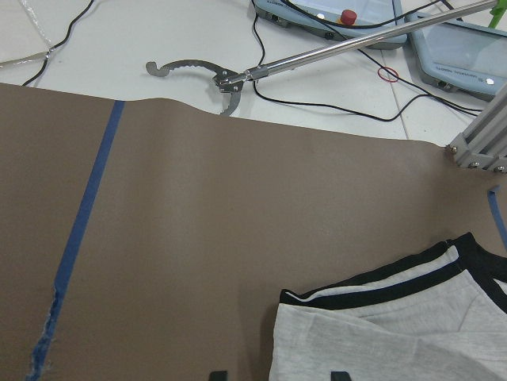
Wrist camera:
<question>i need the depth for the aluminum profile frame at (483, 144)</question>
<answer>From where the picture was taken, the aluminum profile frame at (483, 144) is about 384 mm away.</answer>
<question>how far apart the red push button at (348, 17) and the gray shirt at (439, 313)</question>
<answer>A string stretched from the red push button at (348, 17) to the gray shirt at (439, 313) would measure 568 mm.</answer>
